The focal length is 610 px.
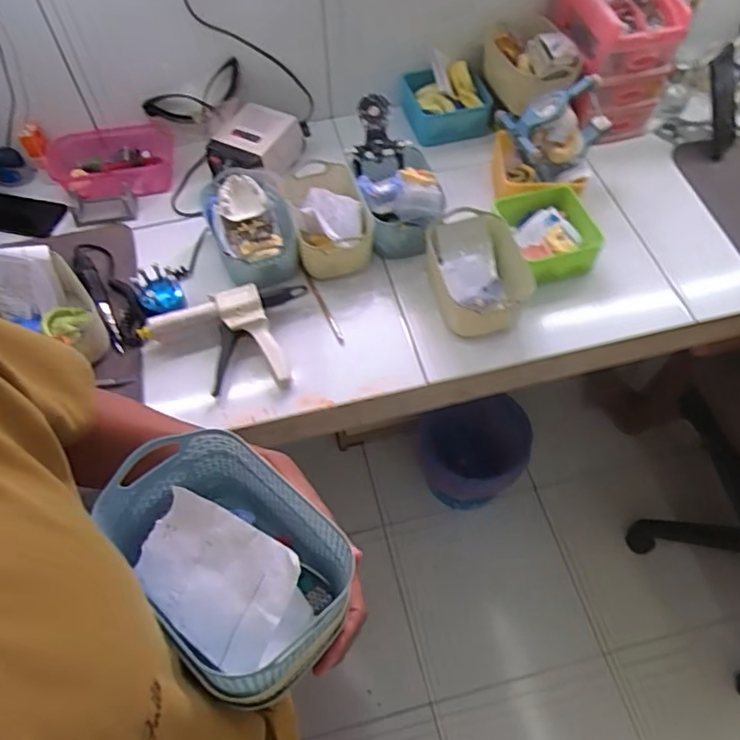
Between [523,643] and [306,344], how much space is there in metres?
0.926

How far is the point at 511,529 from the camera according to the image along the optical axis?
4.932ft

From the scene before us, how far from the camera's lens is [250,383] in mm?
852

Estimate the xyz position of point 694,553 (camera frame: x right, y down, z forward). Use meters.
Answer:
(0.755, 0.426, 1.411)

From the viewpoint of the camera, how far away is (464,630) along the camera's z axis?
139.3 cm

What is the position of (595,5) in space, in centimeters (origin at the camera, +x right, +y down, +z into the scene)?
(34.2, -55.1, 91.9)

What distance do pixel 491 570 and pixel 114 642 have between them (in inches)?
51.02

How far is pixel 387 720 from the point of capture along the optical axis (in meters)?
1.275

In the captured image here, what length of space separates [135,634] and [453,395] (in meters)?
0.614

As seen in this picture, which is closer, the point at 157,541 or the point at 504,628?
the point at 157,541

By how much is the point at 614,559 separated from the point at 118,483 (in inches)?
53.20

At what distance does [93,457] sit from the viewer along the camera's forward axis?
0.468m

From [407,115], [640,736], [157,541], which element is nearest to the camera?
[157,541]

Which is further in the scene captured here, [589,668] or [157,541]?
[589,668]

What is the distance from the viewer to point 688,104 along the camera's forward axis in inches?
42.91

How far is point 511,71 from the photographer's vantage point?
0.996m

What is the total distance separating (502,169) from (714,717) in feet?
3.930

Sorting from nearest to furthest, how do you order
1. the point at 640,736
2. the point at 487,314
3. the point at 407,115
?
the point at 487,314 < the point at 407,115 < the point at 640,736

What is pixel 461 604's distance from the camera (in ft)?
4.674

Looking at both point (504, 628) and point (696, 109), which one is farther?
point (504, 628)

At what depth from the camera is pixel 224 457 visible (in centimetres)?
46.8

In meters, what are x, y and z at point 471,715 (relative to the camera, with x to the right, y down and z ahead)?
(0.215, 0.734, 1.289)

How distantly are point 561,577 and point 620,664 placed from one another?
8.33 inches
